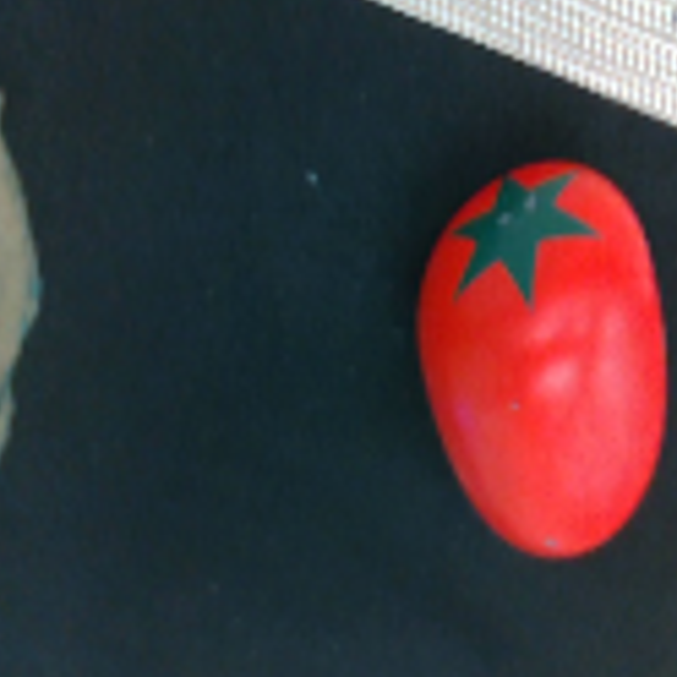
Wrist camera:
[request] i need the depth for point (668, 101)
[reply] ~0.15 m
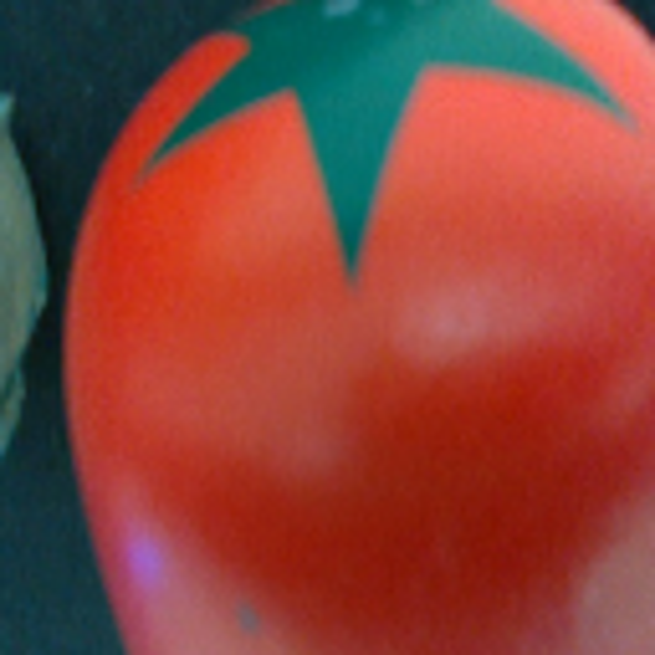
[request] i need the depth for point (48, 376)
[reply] ~0.07 m
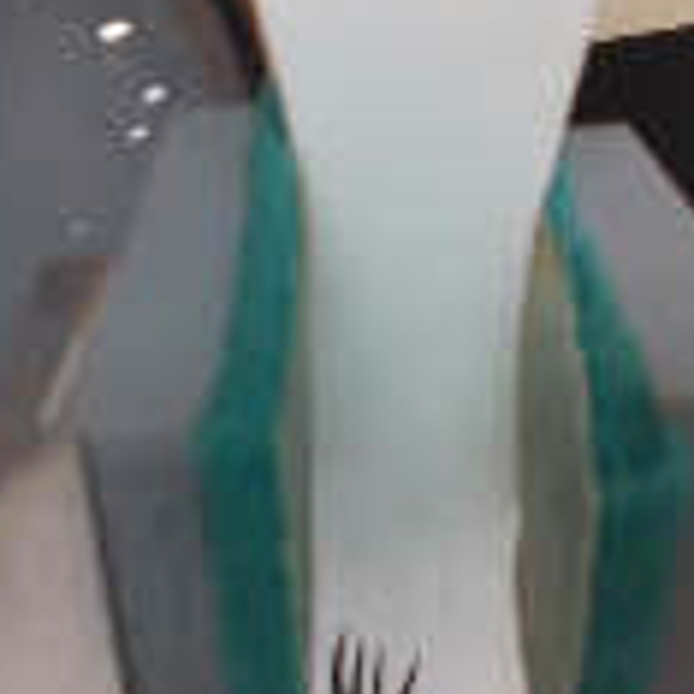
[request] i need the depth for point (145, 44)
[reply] ~0.19 m
